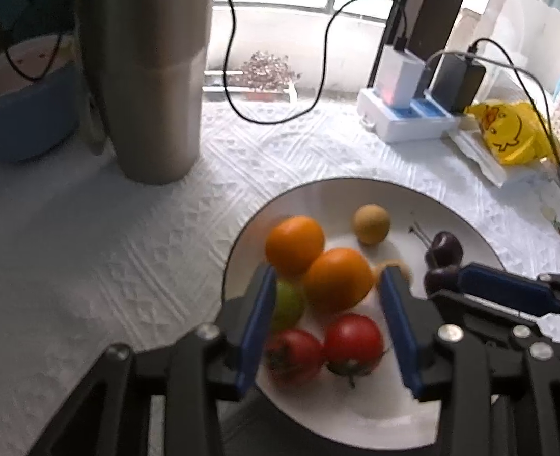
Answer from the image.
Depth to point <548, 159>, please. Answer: Looks like 11 inches.
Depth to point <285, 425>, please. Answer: Looks like 5 inches.
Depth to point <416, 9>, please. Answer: Looks like 12 inches.
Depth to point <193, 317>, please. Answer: Looks like 7 inches.
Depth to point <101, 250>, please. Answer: Looks like 7 inches.
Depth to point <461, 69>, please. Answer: Looks like 10 inches.
